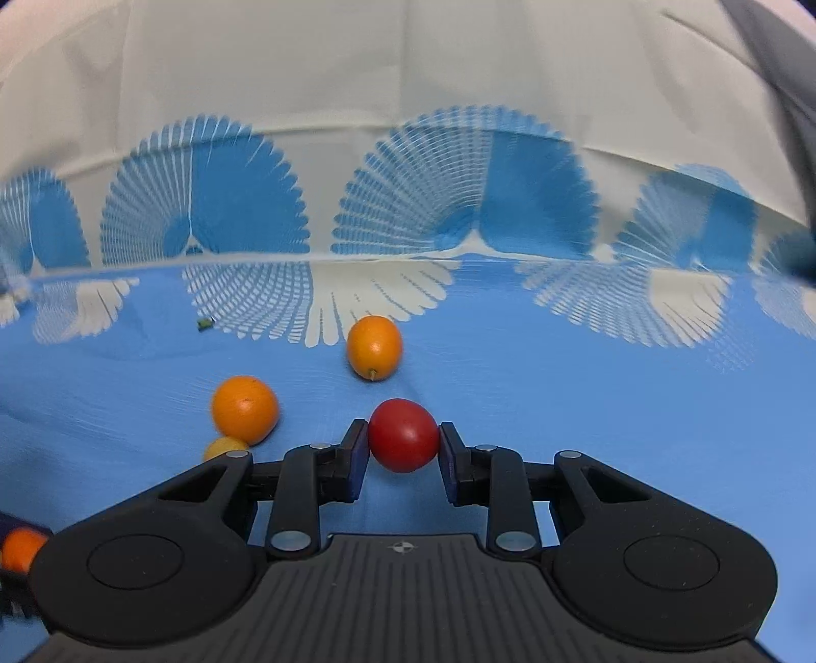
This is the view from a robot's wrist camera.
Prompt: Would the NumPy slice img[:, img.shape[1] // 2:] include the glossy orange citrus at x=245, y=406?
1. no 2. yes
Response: 1

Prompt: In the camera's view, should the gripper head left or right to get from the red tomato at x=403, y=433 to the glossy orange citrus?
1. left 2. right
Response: 1

